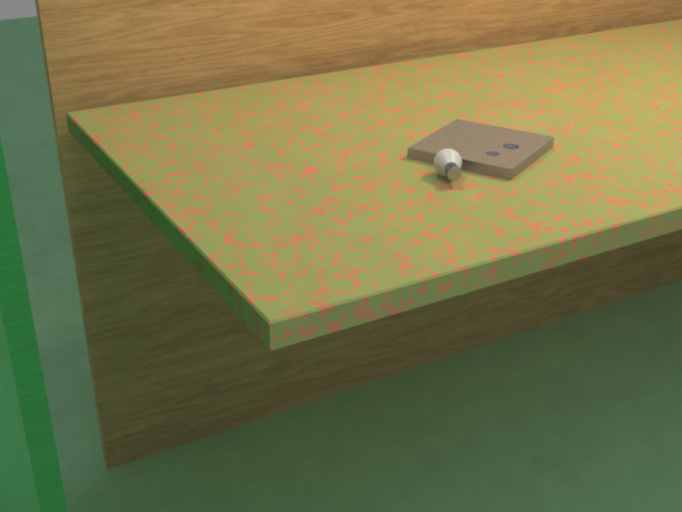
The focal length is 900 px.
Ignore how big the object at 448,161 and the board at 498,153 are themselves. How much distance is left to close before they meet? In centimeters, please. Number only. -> 1.0
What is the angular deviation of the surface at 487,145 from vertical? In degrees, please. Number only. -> 90
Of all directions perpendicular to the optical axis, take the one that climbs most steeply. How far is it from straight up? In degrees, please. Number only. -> 26
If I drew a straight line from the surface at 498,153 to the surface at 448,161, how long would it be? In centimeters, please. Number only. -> 9.0
